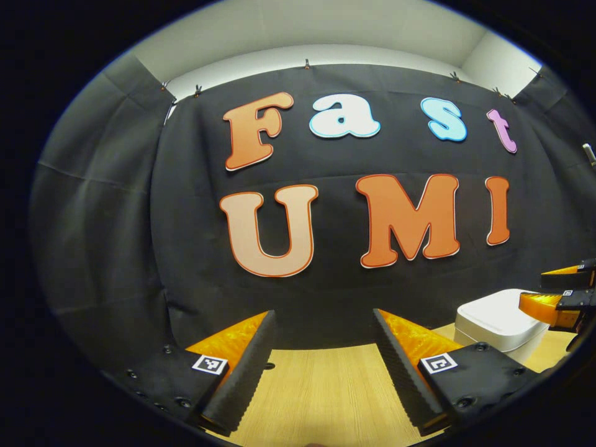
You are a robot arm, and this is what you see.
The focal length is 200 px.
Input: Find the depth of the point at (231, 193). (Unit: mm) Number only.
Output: 414
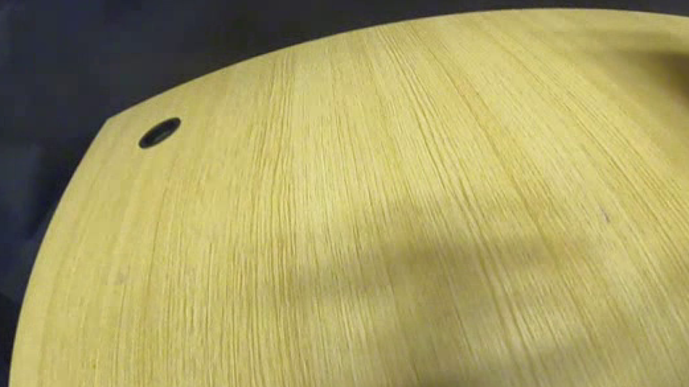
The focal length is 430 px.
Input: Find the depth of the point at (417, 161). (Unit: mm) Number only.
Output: 282
